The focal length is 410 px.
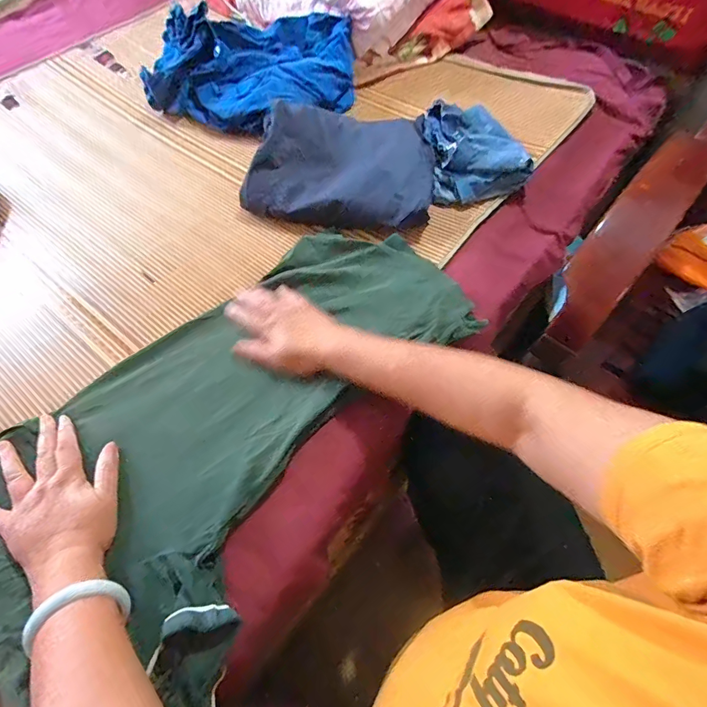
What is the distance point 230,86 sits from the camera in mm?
768

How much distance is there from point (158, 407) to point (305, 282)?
0.25m

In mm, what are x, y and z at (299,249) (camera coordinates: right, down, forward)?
(-81, -148, 591)

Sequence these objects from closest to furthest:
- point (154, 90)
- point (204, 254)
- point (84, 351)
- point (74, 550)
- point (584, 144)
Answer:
point (74, 550) → point (84, 351) → point (204, 254) → point (154, 90) → point (584, 144)

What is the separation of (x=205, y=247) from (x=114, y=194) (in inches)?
8.47

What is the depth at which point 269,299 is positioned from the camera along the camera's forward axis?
540 mm

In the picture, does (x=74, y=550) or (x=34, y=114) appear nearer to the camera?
(x=74, y=550)

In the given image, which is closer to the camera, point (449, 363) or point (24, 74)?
point (449, 363)

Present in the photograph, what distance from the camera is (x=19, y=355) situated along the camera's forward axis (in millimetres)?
497

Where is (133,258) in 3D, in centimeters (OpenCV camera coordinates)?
(-32.7, -13.9, 58.9)

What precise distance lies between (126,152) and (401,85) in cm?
56.1

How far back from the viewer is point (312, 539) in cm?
43.3

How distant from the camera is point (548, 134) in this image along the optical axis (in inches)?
33.05

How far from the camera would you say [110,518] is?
38.6 cm

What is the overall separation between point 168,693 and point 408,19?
3.624ft

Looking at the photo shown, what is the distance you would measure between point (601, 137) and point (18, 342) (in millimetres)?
1041

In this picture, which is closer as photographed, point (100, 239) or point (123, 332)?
point (123, 332)

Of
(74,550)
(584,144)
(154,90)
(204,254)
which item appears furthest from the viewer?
(584,144)

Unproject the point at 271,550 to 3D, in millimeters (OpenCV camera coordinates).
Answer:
(-87, 206, 412)

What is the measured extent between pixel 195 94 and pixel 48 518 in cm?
75.9

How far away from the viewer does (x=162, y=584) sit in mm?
362

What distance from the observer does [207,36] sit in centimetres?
75.8

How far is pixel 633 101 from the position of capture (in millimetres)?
787
